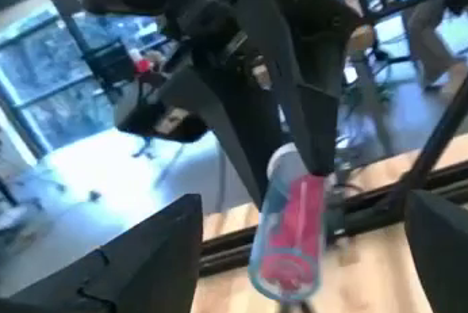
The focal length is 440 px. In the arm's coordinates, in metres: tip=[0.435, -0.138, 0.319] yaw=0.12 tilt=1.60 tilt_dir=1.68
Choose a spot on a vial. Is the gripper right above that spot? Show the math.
Vial: pixel (290, 232)
Spot straight below the gripper: below the picture
Error right in the picture ≈ -0.009 m
Error up in the picture ≈ 0.021 m
Picture right, in the arm's axes = (cos(yaw), sin(yaw)) = (cos(0.12), sin(0.12)) = (0.993, 0.120)
Picture up, in the arm's axes = (-sin(yaw), cos(yaw)) = (-0.120, 0.993)
Move = error right × picture right + error up × picture up = -0.009 × (0.993, 0.120) + 0.021 × (-0.120, 0.993) = (-0.011, 0.020) m
Target = tip + move = (0.435, -0.138) + (-0.011, 0.020) = (0.424, -0.118) m
Distance to move = √((-0.011)² + 0.020²) = 0.023 m
Lined up (within 0.02 m)? 0.023 ≥ 0.02, so no
